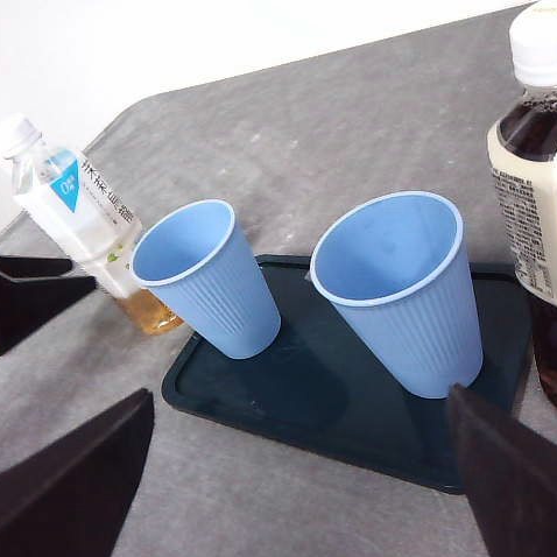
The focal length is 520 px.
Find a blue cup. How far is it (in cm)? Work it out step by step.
Location: (389, 265)
Opposite edges: (379, 198), (409, 391)
Size in the image = sqrt((409 - 379)**2 + (391 - 198)**2) = 195 px
Real size ~ 11.7 cm
Distance = focal length * real size / size in the image = 520 * 11.7 / 195 = 31.2 cm
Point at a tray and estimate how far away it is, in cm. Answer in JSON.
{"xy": [315, 393], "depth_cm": 36.0}
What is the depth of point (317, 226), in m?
0.490
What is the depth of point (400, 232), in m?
0.310
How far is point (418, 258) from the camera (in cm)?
31.5
